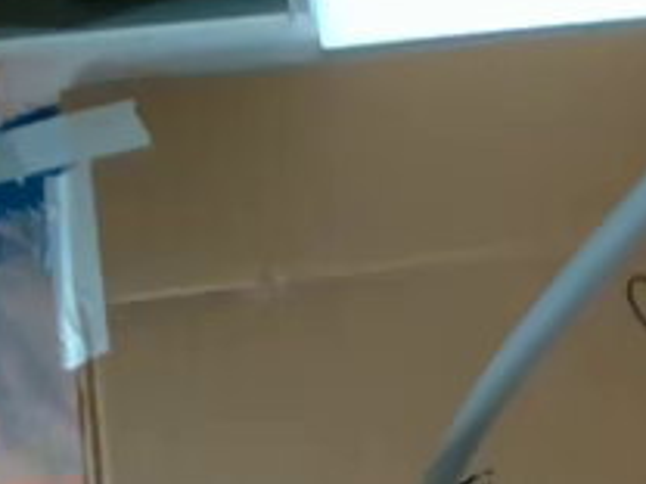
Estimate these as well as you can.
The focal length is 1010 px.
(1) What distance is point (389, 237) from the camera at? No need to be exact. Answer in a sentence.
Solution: It's 956 millimeters away.
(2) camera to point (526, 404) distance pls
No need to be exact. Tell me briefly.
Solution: 924 millimeters or so.
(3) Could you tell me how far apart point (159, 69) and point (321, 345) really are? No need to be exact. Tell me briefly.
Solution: Roughly 312 millimeters.
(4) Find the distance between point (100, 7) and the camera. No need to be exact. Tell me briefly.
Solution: 1010 millimeters.
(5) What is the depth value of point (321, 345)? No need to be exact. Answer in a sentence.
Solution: The depth is 940 millimeters.
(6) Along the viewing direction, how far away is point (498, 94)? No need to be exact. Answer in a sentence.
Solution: It's 979 millimeters away.
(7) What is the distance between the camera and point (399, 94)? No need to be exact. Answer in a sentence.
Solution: It's 981 millimeters away.
